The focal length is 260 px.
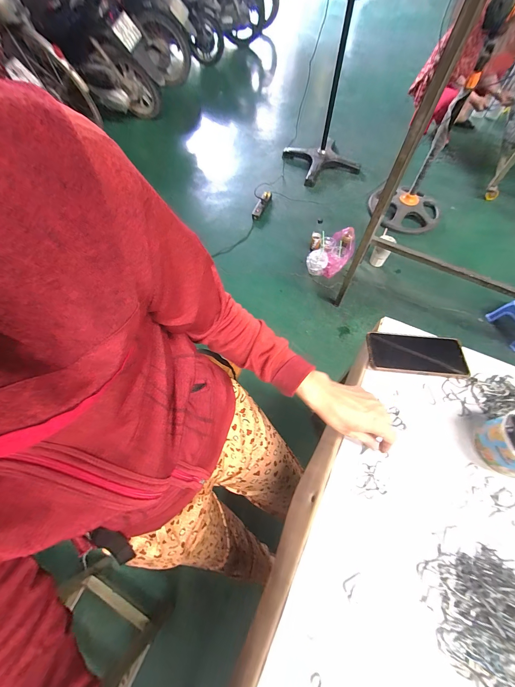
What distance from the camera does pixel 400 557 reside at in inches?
13.65

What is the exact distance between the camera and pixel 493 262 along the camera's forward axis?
67.46 inches

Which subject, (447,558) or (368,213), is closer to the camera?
(447,558)

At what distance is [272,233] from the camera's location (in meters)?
1.78

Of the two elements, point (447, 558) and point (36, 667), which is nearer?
point (36, 667)

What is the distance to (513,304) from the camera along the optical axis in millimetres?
1306

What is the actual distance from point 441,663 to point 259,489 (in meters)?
0.32

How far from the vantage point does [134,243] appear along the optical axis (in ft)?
0.53

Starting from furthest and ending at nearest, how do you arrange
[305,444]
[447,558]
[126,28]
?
[126,28] → [305,444] → [447,558]

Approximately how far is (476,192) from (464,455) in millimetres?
2342

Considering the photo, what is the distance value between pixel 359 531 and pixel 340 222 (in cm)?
191.8

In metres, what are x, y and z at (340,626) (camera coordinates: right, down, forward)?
(0.100, 0.342, 0.313)

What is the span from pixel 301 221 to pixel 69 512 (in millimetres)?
1937

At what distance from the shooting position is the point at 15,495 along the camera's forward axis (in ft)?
0.65

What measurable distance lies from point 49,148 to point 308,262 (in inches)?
59.40

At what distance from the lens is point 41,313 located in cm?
13.7

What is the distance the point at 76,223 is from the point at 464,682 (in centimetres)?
57.6

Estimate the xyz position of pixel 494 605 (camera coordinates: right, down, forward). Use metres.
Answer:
(0.281, 0.311, 0.307)

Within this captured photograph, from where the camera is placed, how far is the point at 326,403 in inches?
13.49

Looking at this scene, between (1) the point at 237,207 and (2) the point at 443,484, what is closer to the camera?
(2) the point at 443,484

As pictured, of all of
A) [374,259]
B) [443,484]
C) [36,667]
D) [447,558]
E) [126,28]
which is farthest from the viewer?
[126,28]

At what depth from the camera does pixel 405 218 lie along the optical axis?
1.80 metres

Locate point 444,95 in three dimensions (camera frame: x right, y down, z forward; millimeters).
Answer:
(1313, -1737, 1816)
